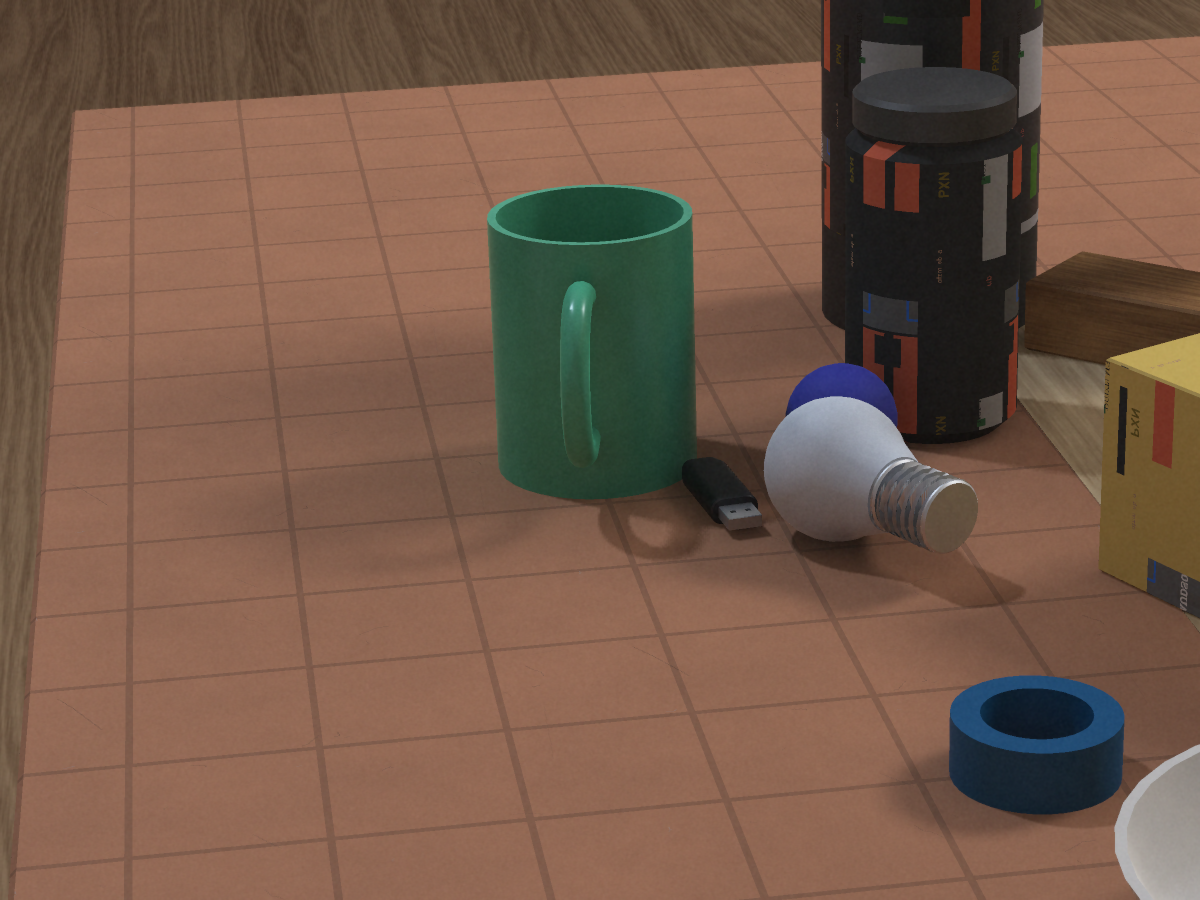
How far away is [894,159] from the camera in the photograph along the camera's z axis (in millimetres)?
1034

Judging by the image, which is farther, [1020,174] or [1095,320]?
[1095,320]

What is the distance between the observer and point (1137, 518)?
941 millimetres

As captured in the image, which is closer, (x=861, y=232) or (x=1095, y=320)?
(x=861, y=232)

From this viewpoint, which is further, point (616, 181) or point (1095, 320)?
point (616, 181)

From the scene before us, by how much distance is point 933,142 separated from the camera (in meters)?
1.029

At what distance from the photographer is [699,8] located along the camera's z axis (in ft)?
14.953

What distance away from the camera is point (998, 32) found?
1.133 meters

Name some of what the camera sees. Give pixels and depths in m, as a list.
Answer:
- plug [721, 493]: 1.010 m
- bulb [862, 479]: 0.959 m

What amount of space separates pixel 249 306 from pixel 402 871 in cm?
49.3

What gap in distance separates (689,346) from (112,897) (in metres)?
0.339

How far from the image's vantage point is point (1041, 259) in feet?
4.174

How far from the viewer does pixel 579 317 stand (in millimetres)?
982

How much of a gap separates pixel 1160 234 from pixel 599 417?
38.2cm

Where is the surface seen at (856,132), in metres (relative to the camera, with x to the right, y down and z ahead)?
(0.092, -0.114, 1.057)

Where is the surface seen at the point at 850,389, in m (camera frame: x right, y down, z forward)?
(0.088, -0.021, 1.028)

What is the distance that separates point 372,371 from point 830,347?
183mm

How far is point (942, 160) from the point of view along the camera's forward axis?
102.9 cm
